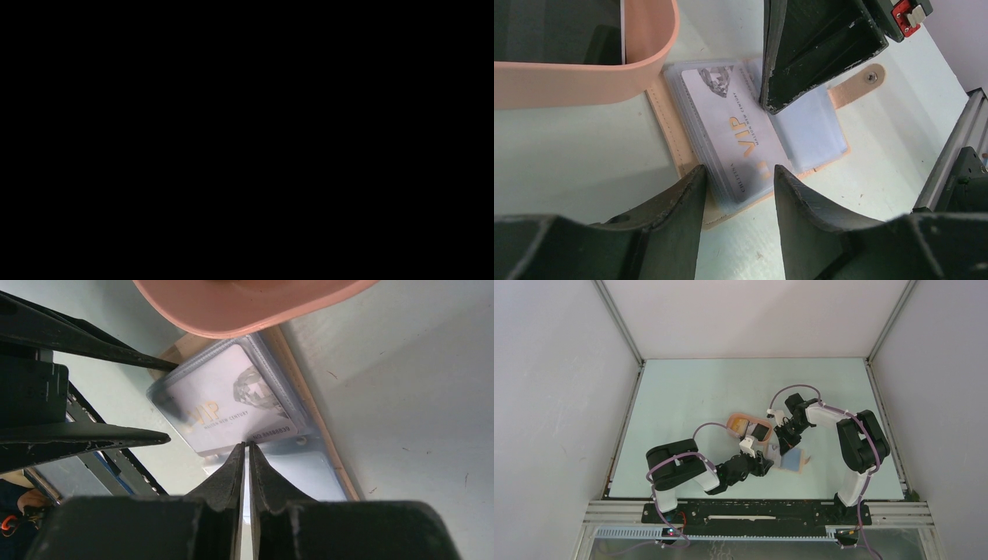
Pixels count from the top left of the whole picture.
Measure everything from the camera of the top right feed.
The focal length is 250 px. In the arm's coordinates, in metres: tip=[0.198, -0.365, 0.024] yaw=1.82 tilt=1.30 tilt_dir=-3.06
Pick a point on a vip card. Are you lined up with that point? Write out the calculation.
Vip card: at (733, 131)
Going straight down, the gripper lands at: (737, 172)
Error right in the picture ≈ -0.004 m
Error up in the picture ≈ 0.026 m
Picture right, in the arm's axes = (cos(yaw), sin(yaw)) = (cos(1.82), sin(1.82)) = (-0.247, 0.969)
Picture up, in the arm's axes = (-sin(yaw), cos(yaw)) = (-0.969, -0.247)
Move = error right * picture right + error up * picture up = -0.004 * (-0.247, 0.969) + 0.026 * (-0.969, -0.247) = (-0.024, -0.010) m
Target = tip + move = (0.198, -0.365) + (-0.024, -0.010) = (0.174, -0.375) m
Length of the move = sqrt((-0.024)^2 + (-0.010)^2) = 0.026 m
Lined up (within 0.02 m)? 0.026 >= 0.02, so no
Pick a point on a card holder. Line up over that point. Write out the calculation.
Card holder: at (668, 131)
Going straight down, the gripper lands at: (737, 172)
Error right in the picture ≈ -0.041 m
Error up in the picture ≈ 0.023 m
Picture right, in the arm's axes = (cos(yaw), sin(yaw)) = (cos(1.82), sin(1.82)) = (-0.247, 0.969)
Picture up, in the arm's axes = (-sin(yaw), cos(yaw)) = (-0.969, -0.247)
Move = error right * picture right + error up * picture up = -0.041 * (-0.247, 0.969) + 0.023 * (-0.969, -0.247) = (-0.012, -0.045) m
Target = tip + move = (0.198, -0.365) + (-0.012, -0.045) = (0.186, -0.410) m
Length of the move = sqrt((-0.012)^2 + (-0.045)^2) = 0.047 m
Lined up before the move (within 0.02 m)? 0.047 >= 0.02, so no
